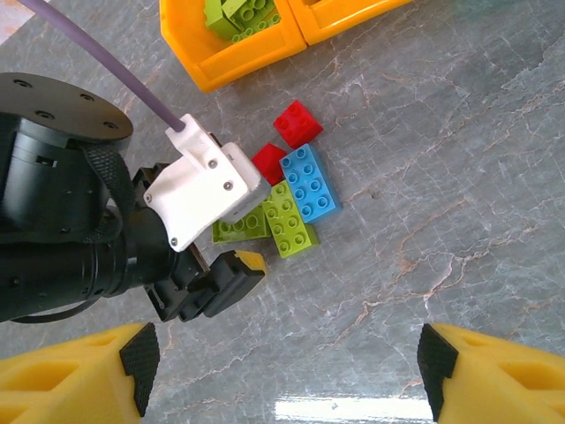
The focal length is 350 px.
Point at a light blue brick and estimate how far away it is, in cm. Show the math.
Position in the image: (305, 171)
Edge pixels: (295, 150), (324, 218)
Apparent size = √((324 − 295)² + (218 − 150)²) = 74 px
Real size ≈ 6.5 cm
Depth = focal length × real size / apparent size = 350 × 6.5 / 74 = 30.7 cm
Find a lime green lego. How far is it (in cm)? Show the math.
Position in the image: (295, 236)
Edge pixels: (274, 186), (301, 251)
Apparent size = √((301 − 274)² + (251 − 186)²) = 70 px
Real size ≈ 6.2 cm
Depth = focal length × real size / apparent size = 350 × 6.2 / 70 = 31.0 cm
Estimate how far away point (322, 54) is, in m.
0.326
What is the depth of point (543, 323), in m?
0.229
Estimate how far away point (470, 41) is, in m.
0.266
